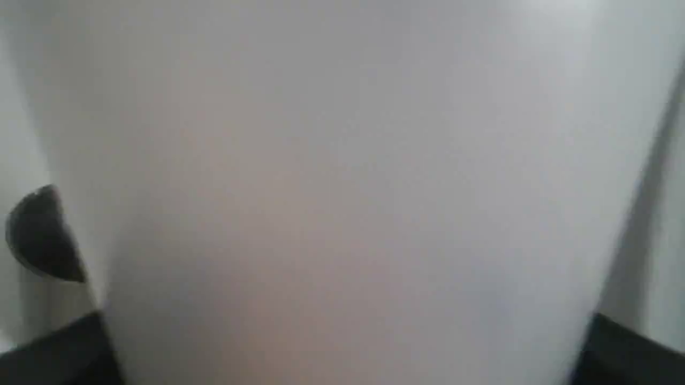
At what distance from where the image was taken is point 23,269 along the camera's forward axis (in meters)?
0.274

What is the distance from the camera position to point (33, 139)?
503mm

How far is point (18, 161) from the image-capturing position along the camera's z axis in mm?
473

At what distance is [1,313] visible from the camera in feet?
1.177

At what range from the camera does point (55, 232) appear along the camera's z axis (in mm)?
313

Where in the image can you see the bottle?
(342, 187)

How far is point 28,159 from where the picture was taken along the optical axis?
480mm

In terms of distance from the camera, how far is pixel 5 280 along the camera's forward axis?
1.239 feet

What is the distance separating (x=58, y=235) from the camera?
31.4cm

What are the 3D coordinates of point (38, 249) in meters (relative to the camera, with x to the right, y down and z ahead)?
(-0.188, 0.043, 0.296)
